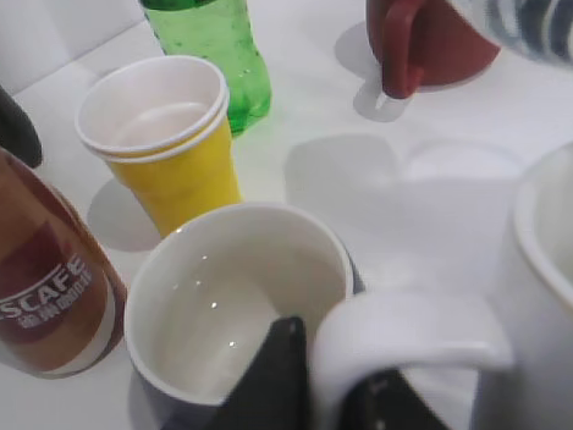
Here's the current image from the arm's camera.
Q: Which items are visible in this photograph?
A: The visible items include a brown Nescafe-branded container, a yellow and white cup, white mugs, a dark red mug and a green translucent object resembling a bottle.
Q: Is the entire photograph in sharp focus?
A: No, the objects nearest the camera appear blurred.
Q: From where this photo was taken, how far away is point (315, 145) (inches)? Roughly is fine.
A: Roughly 15in
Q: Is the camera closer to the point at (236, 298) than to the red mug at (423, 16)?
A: Yes
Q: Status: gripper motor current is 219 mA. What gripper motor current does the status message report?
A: The reported gripper motor current is 219 mA.
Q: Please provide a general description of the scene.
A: Several cups and mugs stand close together on a white surface, along with a green object that resembles a bottle. Dark gripper parts are visible at the lower edge, near a blurred white handle in the foreground.
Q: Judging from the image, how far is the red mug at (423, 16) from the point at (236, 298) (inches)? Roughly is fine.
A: Roughly 8in
